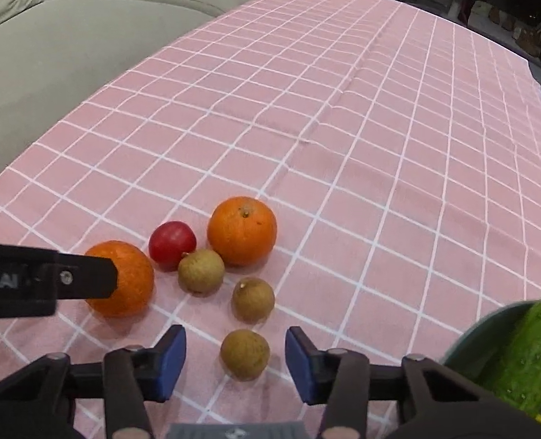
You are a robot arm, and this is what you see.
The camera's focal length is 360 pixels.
Of the point at (531, 254) and the point at (516, 328), the shallower in depth is the point at (516, 328).
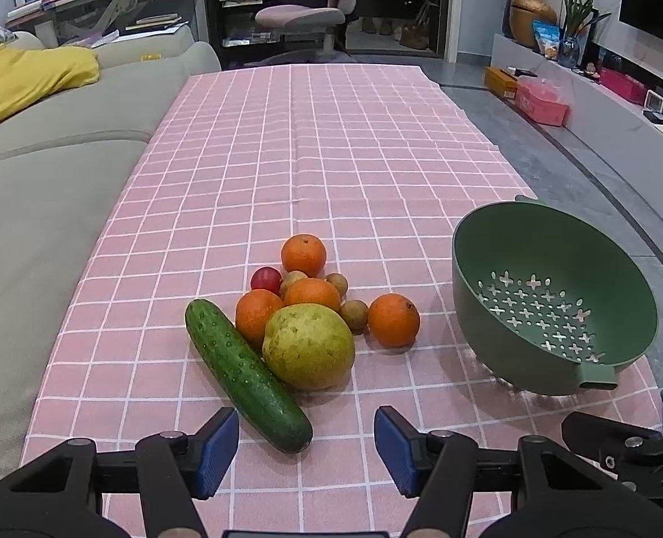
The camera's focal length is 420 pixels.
Of the point at (231, 236) and the point at (131, 392), the shallower in depth is the point at (131, 392).
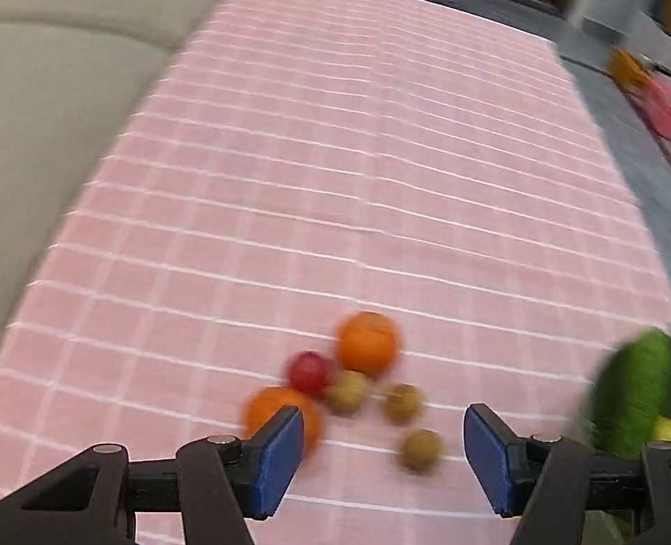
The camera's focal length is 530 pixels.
Of the point at (639, 181) and the point at (214, 353), the shallower in depth is the point at (214, 353).
